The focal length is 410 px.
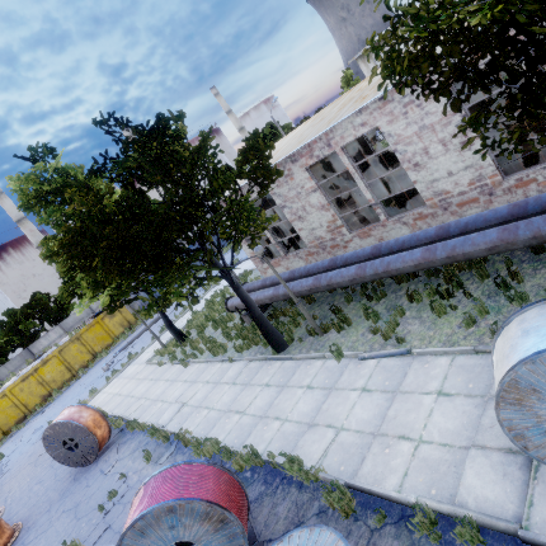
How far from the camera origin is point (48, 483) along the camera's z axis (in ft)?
58.7

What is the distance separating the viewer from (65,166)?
19804 mm

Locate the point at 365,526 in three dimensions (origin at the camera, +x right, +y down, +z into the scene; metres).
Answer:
(1.47, 3.86, 6.69)

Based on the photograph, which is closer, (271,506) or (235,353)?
(271,506)

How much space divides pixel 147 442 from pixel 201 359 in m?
3.88

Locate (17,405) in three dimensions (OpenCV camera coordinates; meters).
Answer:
(-17.72, 8.99, 32.05)

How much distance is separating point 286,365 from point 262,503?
454cm

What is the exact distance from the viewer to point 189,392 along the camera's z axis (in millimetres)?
16016

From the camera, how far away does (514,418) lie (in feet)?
16.0

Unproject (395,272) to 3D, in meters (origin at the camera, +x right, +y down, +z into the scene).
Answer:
(3.37, -0.06, 10.82)

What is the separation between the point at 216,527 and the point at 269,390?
5180mm

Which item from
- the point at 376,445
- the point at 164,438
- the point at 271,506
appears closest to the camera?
the point at 376,445

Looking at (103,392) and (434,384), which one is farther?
(103,392)

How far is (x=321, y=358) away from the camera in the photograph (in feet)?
38.5

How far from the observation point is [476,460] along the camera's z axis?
6.14 metres

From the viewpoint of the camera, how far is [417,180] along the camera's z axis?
12378mm

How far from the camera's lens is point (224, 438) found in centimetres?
1173

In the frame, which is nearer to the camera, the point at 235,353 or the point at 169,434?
the point at 169,434

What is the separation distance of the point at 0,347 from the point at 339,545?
41503mm

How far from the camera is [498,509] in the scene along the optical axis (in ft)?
17.9

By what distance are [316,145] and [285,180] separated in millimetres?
2523

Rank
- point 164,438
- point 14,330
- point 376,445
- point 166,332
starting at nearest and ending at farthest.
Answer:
point 376,445, point 164,438, point 166,332, point 14,330

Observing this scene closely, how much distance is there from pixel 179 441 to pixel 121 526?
95.6 inches
